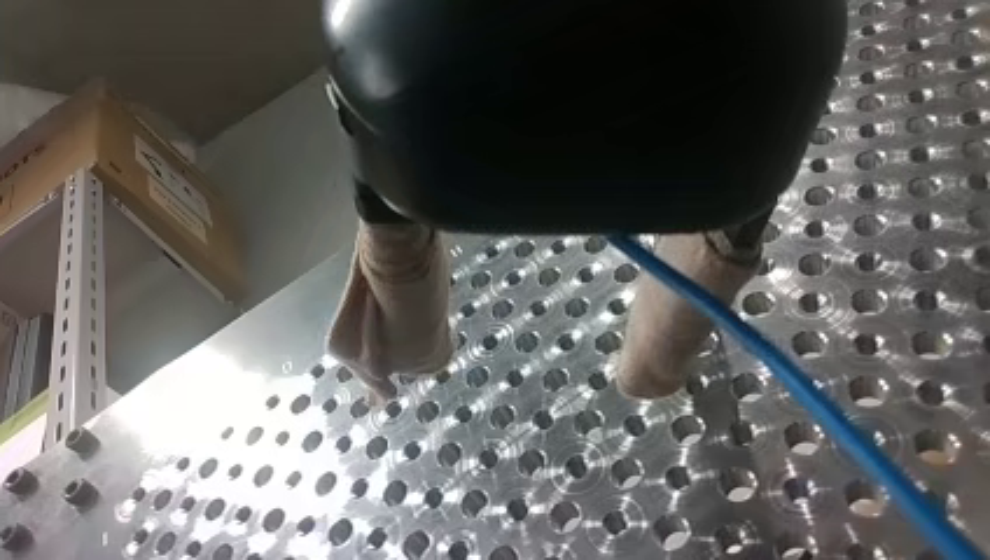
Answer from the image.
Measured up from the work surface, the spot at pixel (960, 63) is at 0.0 centimeters.
